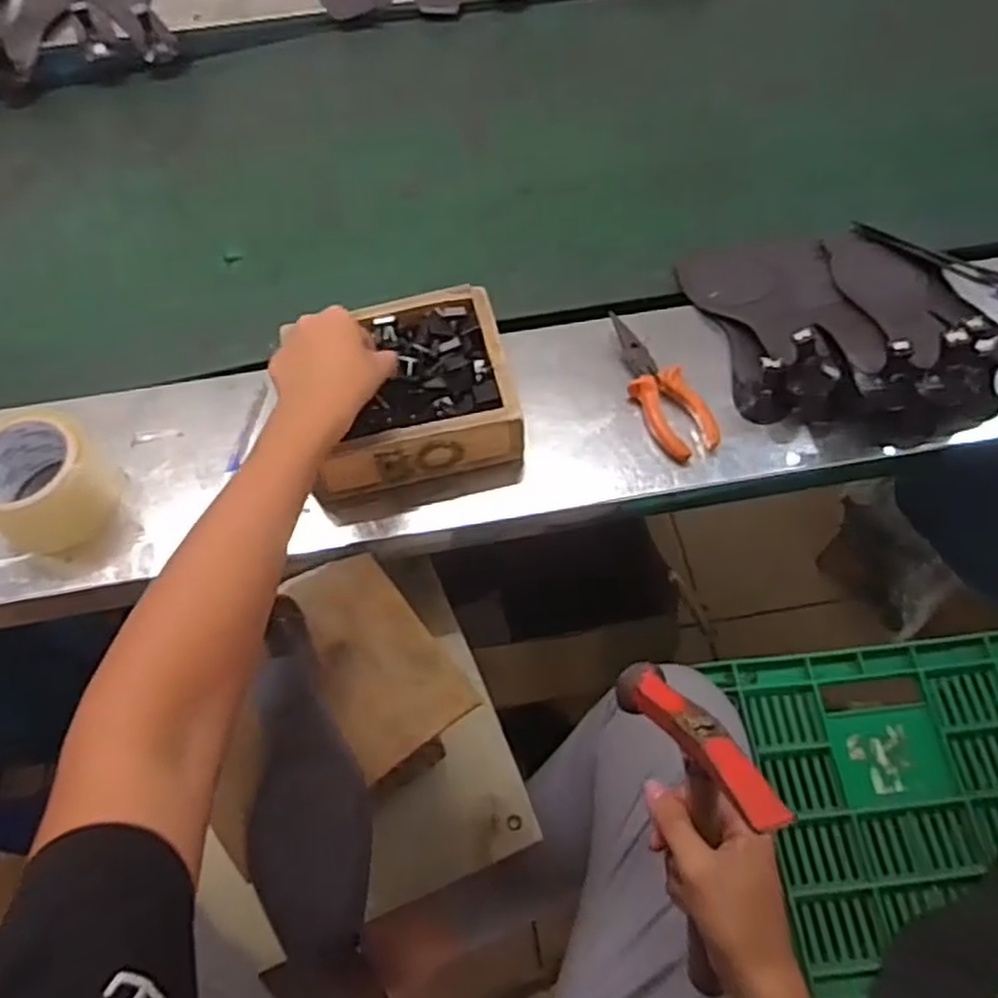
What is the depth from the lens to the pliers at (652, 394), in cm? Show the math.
Opposite edges: (609, 312), (713, 451)
True size parallel to the image plane ≈ 15.3 cm
Size in pixels = √((713 − 609)² + (451 − 312)²) = 174 px
Focal length ≈ 760 px
Depth = focal length × true size / size in pixels = 760 × 15.3 / 174 = 66.8 cm
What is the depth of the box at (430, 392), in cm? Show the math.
Opposite edges: (316, 481), (524, 435)
True size parallel to the image plane ≈ 18.1 cm
Size in pixels = √((524 − 316)² + (481 − 435)²) = 213 px
Depth = focal length × true size / size in pixels = 760 × 18.1 / 213 = 64.6 cm
